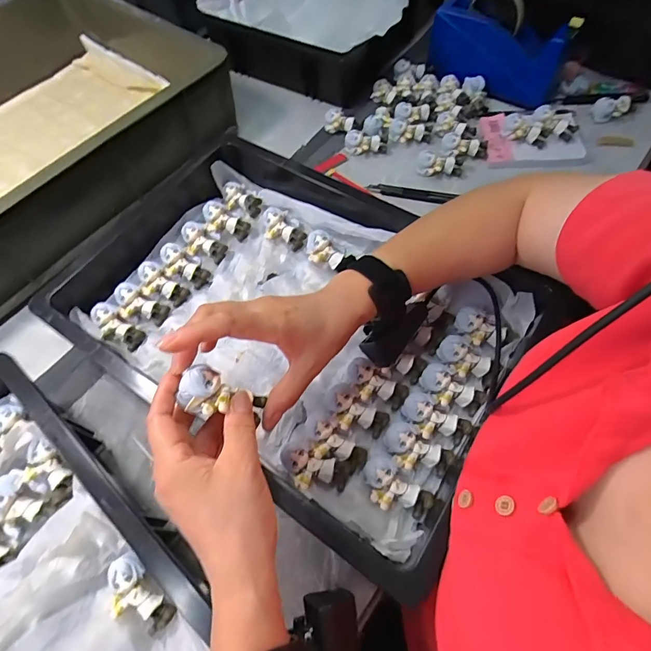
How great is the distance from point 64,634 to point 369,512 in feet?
0.852

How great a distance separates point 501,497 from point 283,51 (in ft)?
2.043

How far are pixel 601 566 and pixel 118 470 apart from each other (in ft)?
1.356

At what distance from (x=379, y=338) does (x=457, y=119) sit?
38.9cm

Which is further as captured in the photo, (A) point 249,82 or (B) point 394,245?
(A) point 249,82

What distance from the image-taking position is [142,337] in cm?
45.7

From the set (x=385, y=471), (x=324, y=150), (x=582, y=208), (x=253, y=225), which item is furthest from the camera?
(x=324, y=150)

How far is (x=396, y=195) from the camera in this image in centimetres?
57.0

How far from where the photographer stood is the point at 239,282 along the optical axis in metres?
0.493

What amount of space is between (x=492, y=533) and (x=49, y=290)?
0.448 metres

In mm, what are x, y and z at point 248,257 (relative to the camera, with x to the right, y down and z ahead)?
(-95, -84, 505)

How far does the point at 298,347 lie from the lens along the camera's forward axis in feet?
1.006

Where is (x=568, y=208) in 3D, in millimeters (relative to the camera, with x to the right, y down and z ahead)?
(194, -94, 328)

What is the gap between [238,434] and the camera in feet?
0.875

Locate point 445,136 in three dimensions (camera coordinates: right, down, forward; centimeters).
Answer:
(17.0, -26.7, 57.9)

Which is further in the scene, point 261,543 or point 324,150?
point 324,150

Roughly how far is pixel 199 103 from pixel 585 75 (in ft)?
1.738

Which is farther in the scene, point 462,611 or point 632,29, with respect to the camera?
point 632,29

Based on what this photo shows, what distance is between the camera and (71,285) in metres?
0.451

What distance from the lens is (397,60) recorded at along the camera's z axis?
2.006 ft

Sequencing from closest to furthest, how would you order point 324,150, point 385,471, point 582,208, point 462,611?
point 462,611, point 582,208, point 385,471, point 324,150

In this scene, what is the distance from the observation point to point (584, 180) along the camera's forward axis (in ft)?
1.095

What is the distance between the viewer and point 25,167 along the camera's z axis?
619 millimetres
